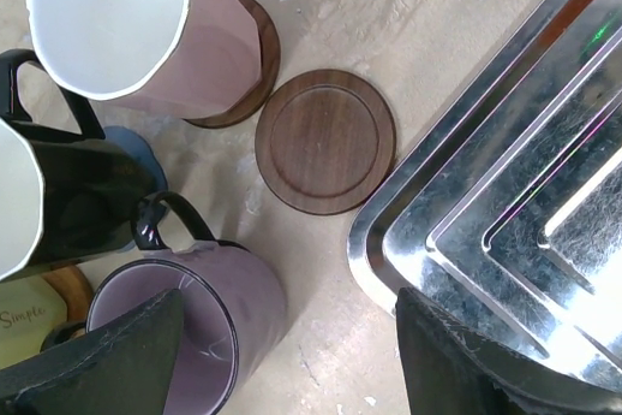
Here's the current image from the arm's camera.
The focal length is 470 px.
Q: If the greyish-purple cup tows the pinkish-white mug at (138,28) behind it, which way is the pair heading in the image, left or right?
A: Right
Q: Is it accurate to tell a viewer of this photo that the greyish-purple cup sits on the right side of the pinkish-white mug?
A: Yes
